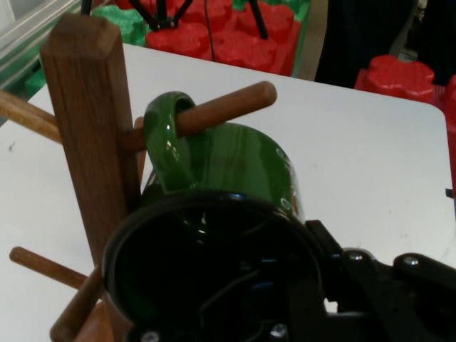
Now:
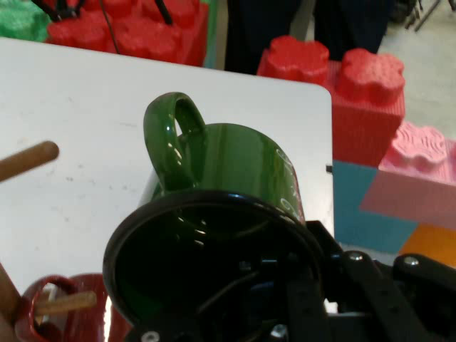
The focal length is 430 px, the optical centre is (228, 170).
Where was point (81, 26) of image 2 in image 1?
[178, 36]
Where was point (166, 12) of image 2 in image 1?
[263, 26]
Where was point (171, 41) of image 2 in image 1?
[266, 55]
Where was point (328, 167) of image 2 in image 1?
[447, 190]
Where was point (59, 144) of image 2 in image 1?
hidden
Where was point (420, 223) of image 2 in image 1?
out of view
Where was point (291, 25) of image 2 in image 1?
[392, 45]
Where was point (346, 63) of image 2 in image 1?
[453, 87]
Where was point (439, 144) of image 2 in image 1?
out of view
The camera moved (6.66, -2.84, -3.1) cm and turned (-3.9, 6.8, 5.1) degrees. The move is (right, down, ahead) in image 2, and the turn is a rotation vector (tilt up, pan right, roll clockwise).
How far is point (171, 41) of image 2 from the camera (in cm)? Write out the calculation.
In image 1: (266, 55)
Lens distortion: small
Corrected for the turn = (266, 55) rotated by (3.9, -6.8, -5.1) degrees = (203, 23)
Parallax in x = 203 - 171 = 32 px
Pixels from centre = 203 - 228 = -25 px
Depth = (focal length * move right - pixels from centre * move ahead) / parallax = (430 * 6.66 - (-25) * (-3.1)) / 32 = (2863.8 - 77.5) / 32 = 2786.3 / 32 = 87.1 cm
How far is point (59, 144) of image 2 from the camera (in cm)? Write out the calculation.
In image 1: hidden, so can't triangulate
Estimated depth ≈ 59.4 cm
